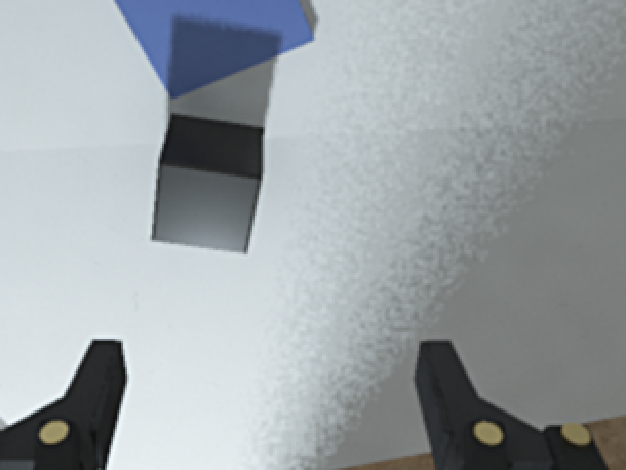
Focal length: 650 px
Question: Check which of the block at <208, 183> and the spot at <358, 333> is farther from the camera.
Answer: From the camera's viewpoint, the farther of the block at <208, 183> and the spot at <358, 333> is the spot at <358, 333>.

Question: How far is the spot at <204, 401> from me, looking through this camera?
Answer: From the lens, the spot at <204, 401> is about 37.1cm away.

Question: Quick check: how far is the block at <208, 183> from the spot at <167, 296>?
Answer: The distance from the block at <208, 183> to the spot at <167, 296> is 10.6cm.

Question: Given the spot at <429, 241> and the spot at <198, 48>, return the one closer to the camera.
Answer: In the depth comparison of the spot at <429, 241> and the spot at <198, 48>, the closer one is the spot at <198, 48>.

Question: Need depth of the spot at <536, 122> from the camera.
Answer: The z-distance from the camera to the spot at <536, 122> is 26.7cm.

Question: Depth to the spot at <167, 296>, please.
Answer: In camera coordinates, the spot at <167, 296> has a depth of 32.0cm.

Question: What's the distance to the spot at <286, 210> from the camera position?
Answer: In camera coordinates, the spot at <286, 210> has a depth of 29.1cm.

